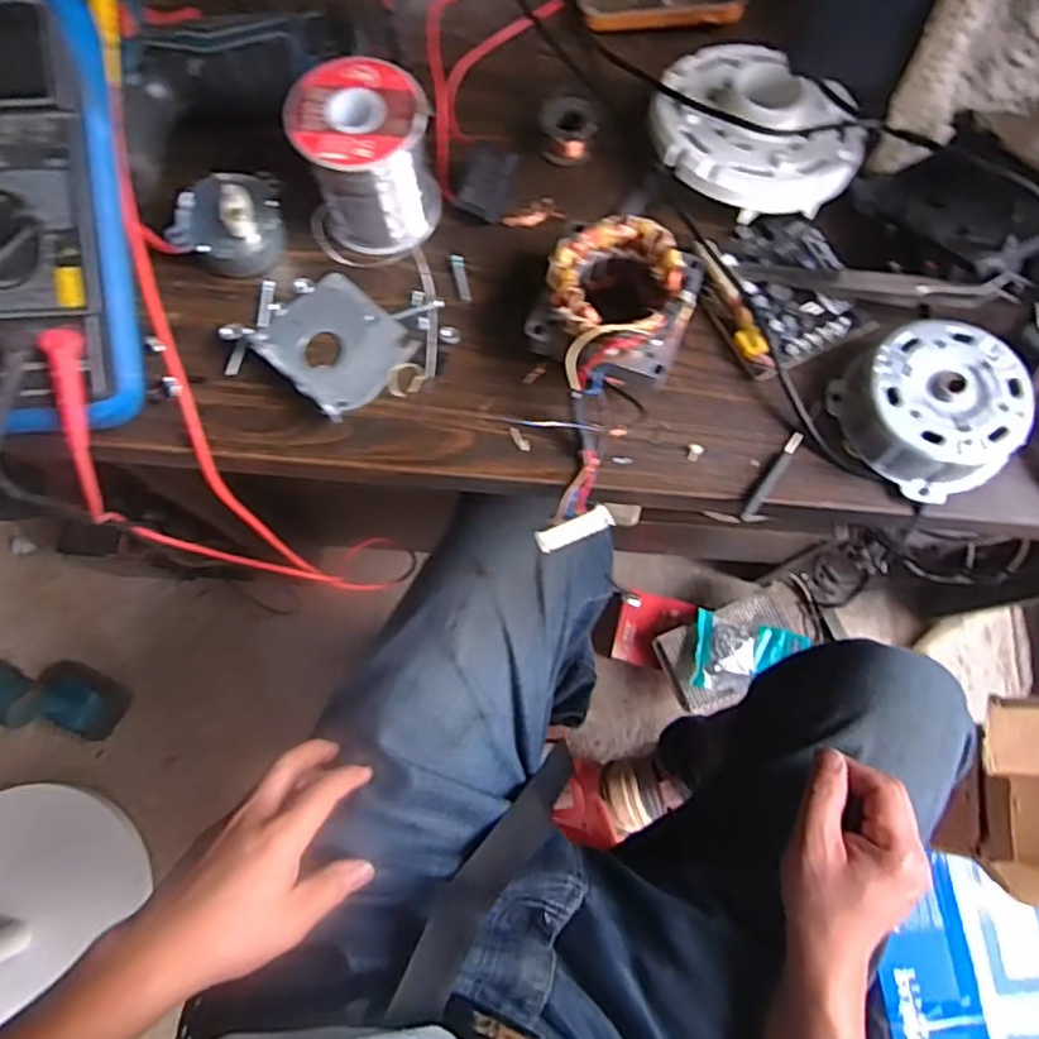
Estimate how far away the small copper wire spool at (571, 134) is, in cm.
40.2
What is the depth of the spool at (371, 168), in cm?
36.8
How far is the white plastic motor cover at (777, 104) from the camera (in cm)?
39.0
